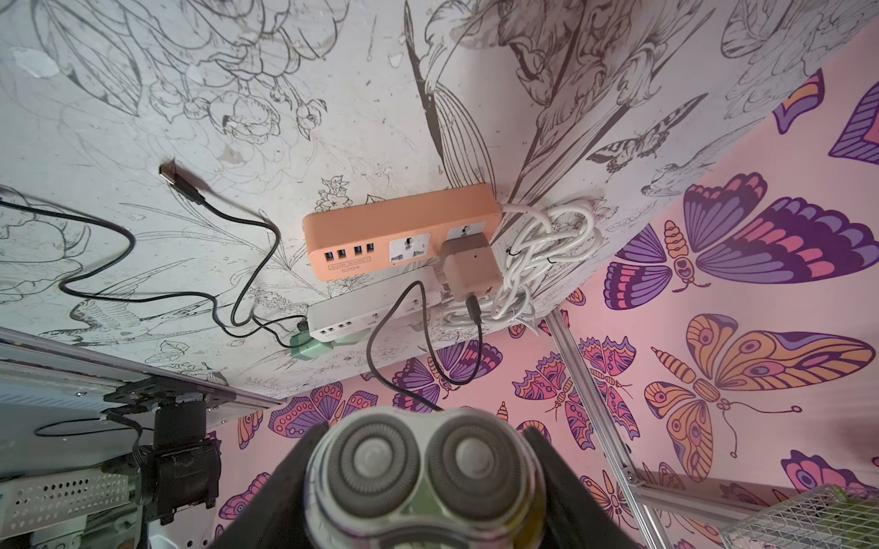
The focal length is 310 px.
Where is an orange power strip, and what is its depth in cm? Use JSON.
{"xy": [371, 237], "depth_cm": 23.1}
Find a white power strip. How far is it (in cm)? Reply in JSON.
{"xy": [349, 313], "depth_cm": 35.4}
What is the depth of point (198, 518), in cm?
40.4
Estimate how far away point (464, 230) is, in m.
0.263
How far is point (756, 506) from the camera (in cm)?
45.0
